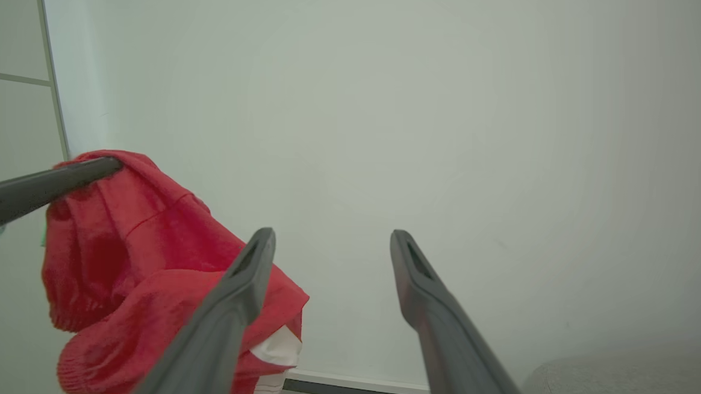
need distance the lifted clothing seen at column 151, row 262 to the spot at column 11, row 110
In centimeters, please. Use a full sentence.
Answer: From the lifted clothing seen at column 151, row 262 to the spot at column 11, row 110 it is 66.3 cm.
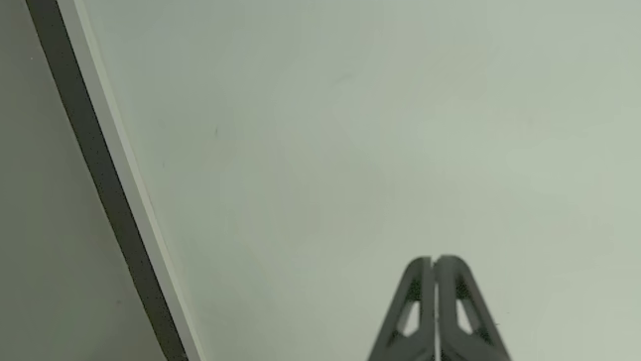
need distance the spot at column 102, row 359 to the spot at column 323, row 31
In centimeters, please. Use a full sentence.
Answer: From the spot at column 102, row 359 to the spot at column 323, row 31 it is 59.2 cm.
